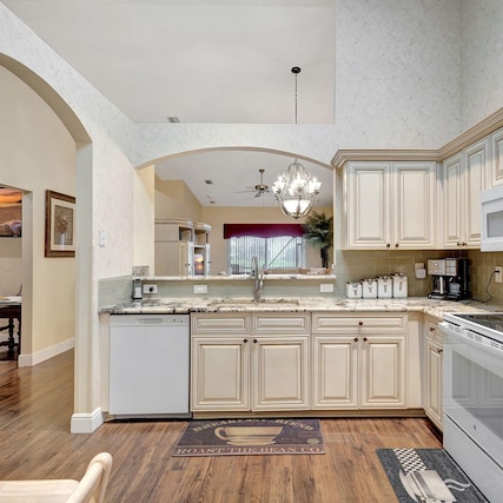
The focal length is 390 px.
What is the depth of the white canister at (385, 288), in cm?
342.6
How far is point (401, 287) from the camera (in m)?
3.438
